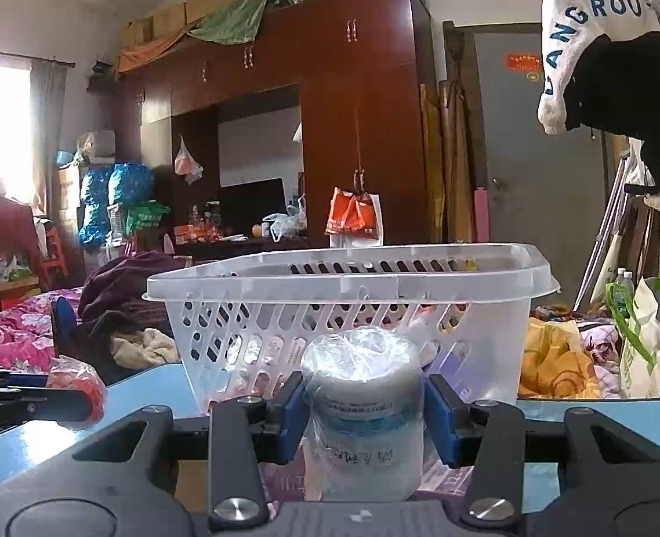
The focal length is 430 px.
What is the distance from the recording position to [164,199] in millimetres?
3271

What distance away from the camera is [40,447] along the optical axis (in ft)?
0.947

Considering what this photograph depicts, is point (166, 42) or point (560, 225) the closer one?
point (560, 225)

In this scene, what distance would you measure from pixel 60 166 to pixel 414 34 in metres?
3.066

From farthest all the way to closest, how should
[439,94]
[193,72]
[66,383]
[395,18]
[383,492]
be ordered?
[193,72]
[439,94]
[395,18]
[66,383]
[383,492]

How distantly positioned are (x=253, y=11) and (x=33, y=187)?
2.303 m

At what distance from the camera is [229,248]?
3.028 metres

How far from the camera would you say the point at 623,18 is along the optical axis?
0.941 meters

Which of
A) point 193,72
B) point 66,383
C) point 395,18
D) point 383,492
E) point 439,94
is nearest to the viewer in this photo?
point 383,492

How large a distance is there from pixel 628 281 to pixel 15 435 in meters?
1.645

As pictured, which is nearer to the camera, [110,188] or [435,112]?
[435,112]

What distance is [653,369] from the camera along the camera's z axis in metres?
0.562

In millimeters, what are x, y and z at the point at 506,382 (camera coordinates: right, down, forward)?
(103, 67, 233)

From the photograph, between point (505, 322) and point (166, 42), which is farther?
point (166, 42)

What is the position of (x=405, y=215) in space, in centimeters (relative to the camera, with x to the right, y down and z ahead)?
(42.8, -30.8, 245.1)

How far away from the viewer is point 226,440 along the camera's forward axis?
8.0 centimetres

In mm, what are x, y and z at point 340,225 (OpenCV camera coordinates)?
(61, -251, 2529)

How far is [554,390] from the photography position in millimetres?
850

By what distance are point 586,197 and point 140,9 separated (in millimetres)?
4158

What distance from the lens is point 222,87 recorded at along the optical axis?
113.22 inches

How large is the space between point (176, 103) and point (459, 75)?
212.6 centimetres

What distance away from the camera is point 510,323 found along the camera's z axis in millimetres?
220

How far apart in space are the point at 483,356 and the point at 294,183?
307.9 cm
